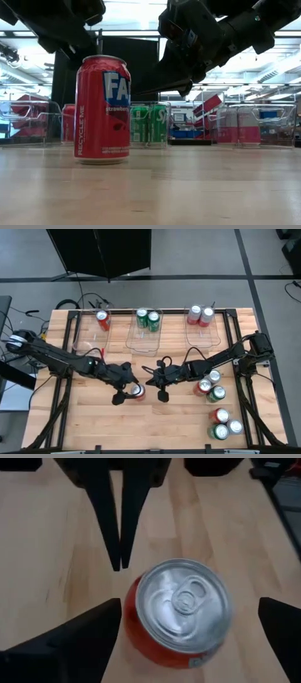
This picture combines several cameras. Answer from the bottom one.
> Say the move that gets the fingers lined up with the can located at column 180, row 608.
0.4 cm to the left and 0.2 cm down
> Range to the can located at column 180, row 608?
about 11.4 cm
